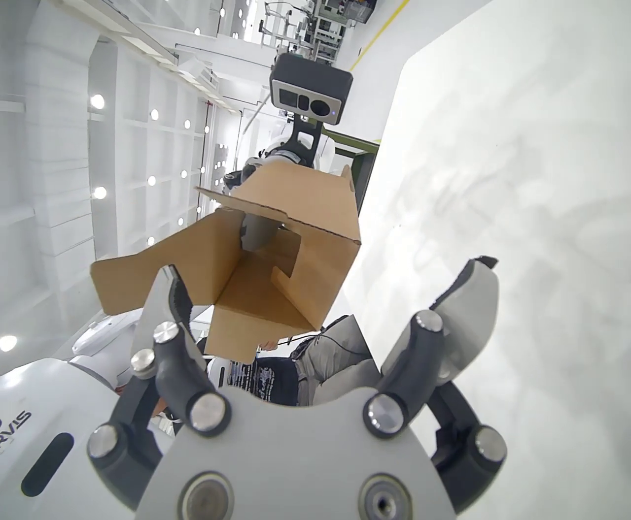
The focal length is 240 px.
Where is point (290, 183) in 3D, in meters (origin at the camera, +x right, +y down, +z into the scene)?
(-0.014, -0.046, 0.172)

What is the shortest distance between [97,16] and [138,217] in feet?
10.094

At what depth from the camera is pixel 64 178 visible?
119.14 inches

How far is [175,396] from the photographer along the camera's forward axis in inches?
2.37

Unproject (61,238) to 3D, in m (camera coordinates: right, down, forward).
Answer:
(-3.517, -0.118, 3.148)

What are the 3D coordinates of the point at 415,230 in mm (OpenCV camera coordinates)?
(178, -27, 390)

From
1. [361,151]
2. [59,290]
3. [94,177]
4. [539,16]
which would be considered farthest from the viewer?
[94,177]

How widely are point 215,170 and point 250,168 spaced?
6394mm

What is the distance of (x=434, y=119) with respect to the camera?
0.382 metres

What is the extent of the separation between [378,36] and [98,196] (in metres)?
4.479

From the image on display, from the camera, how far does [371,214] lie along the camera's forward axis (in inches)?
22.54

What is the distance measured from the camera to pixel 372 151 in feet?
3.104

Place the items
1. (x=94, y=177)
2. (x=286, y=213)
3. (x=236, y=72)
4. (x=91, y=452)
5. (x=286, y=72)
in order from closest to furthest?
(x=91, y=452) → (x=286, y=213) → (x=286, y=72) → (x=94, y=177) → (x=236, y=72)

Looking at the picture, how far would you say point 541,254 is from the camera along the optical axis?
0.636 feet

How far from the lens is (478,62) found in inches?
11.69

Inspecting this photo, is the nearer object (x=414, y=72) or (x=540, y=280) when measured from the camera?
(x=540, y=280)

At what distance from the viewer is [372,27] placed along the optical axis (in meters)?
2.495

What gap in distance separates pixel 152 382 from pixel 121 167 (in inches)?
200.96

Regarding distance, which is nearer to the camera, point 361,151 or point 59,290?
point 361,151

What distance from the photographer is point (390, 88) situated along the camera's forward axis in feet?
5.926

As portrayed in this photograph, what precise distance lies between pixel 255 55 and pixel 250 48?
0.127 meters

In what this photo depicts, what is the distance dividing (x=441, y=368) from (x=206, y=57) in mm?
5511

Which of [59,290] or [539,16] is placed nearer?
[539,16]
